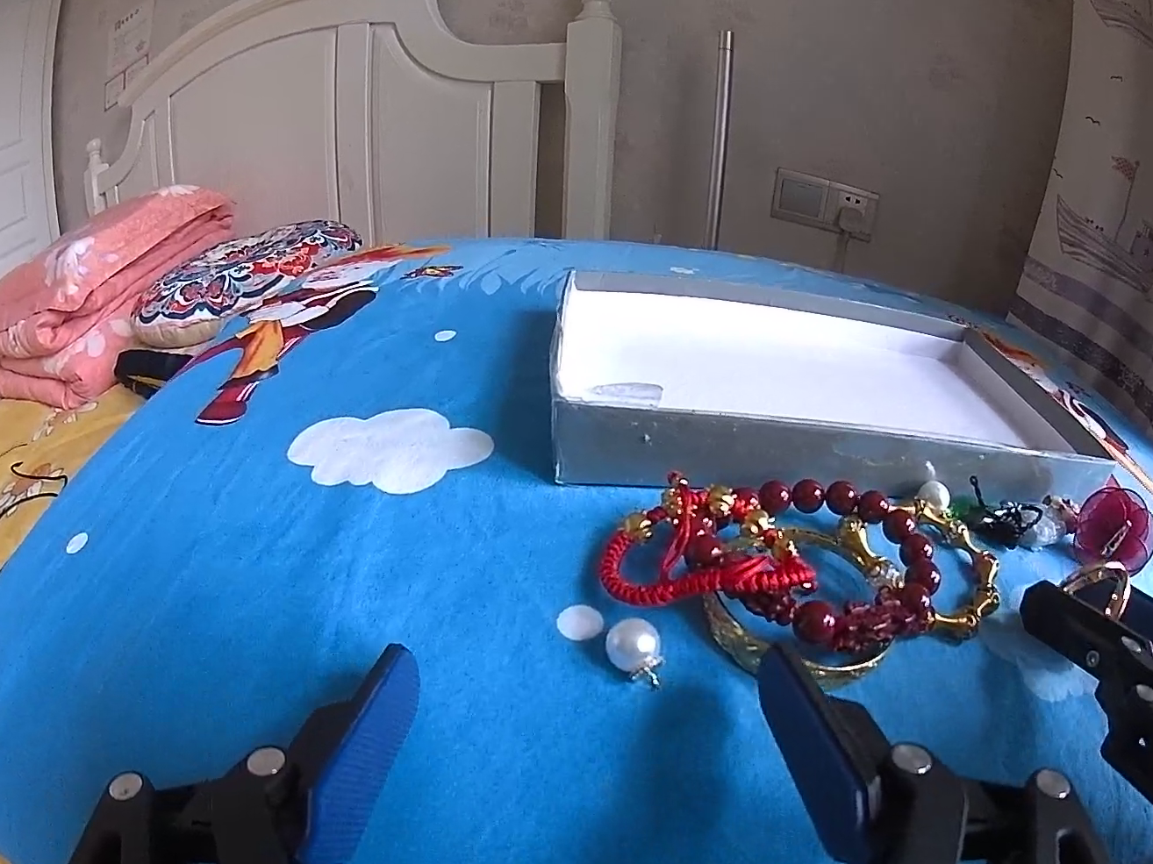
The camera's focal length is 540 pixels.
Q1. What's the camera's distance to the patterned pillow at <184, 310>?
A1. about 50.2 cm

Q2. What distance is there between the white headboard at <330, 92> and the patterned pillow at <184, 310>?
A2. about 55.6 cm

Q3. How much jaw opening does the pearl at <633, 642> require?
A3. about 1.3 cm

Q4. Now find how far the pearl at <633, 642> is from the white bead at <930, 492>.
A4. about 14.1 cm

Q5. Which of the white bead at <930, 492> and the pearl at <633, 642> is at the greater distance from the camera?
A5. the white bead

